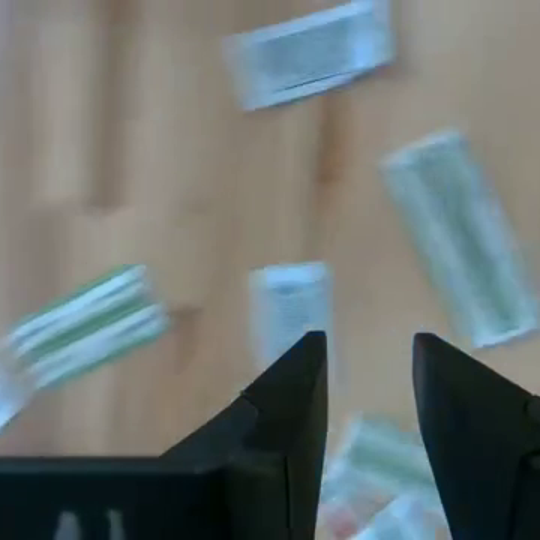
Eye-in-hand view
Give the sideways, vertical and forward/back distances from the fingertips to the small white packet at (305, 54). Answer in centimetres. -> Shift 2 centimeters left, 7 centimeters up and 12 centimeters forward.
